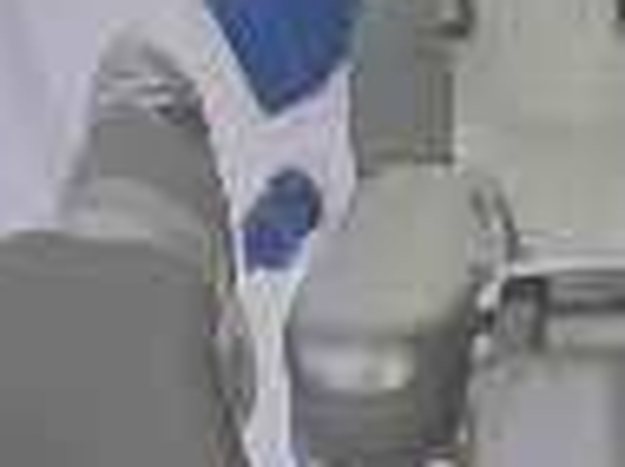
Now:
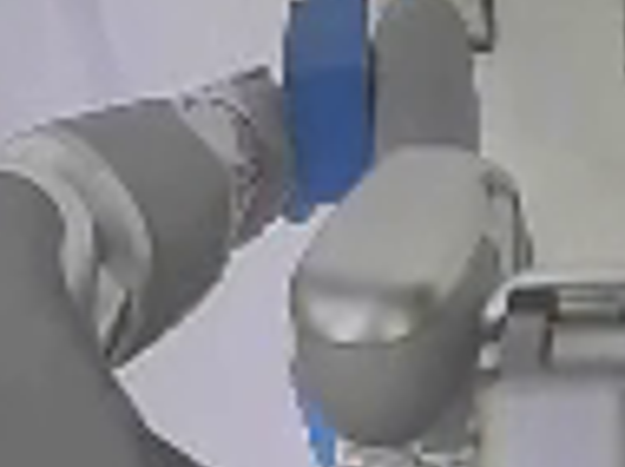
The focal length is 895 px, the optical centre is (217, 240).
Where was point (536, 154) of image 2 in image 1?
[525, 136]
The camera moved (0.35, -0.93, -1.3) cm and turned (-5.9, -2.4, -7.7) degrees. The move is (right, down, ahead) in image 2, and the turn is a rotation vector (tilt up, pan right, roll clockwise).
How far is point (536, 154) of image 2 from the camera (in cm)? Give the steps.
Match in image 1: (525, 136)
Lens distortion: too large to triangulate
Estimated depth ~ 15.8 cm
